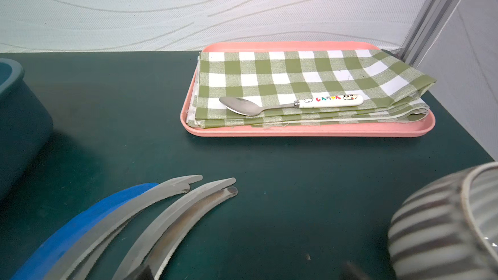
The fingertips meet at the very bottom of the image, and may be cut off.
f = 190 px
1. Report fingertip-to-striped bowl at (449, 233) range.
I'd put it at 112 millimetres.
